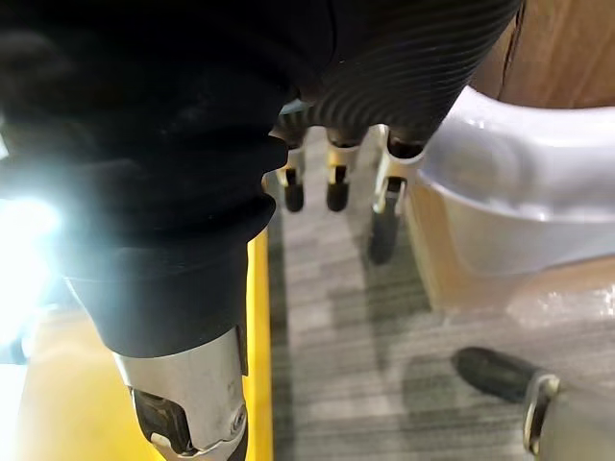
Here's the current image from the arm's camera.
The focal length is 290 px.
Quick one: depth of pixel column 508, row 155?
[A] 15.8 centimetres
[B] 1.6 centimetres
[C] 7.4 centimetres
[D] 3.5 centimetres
A
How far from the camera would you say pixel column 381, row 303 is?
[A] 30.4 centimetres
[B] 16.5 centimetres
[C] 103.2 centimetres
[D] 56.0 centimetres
D
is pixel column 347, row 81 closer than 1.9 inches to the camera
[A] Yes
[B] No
B
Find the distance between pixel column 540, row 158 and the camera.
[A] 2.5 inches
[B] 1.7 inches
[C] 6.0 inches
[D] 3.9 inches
C
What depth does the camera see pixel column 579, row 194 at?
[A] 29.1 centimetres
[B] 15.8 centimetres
B
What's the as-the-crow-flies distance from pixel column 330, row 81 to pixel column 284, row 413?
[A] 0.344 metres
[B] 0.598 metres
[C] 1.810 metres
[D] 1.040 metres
B
